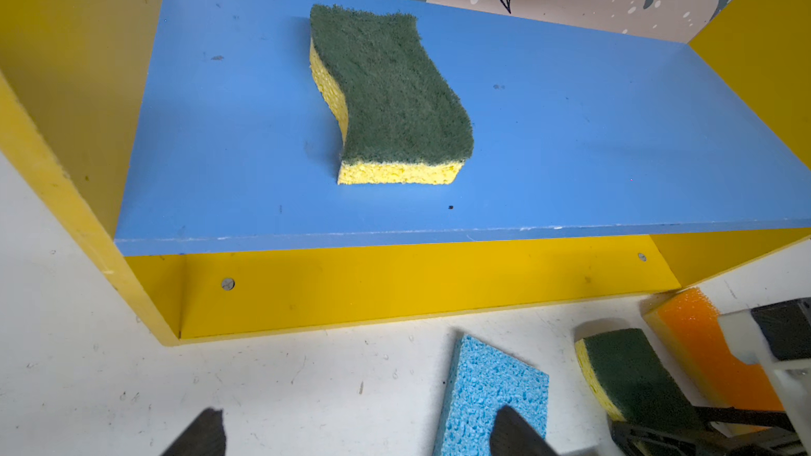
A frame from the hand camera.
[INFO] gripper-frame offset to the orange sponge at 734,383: 34 cm to the right, 18 cm down, 16 cm forward.
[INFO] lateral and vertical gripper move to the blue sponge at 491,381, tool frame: 11 cm to the right, 14 cm down.
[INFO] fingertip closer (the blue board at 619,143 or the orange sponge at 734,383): The blue board.
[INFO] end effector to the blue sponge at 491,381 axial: 13 cm.
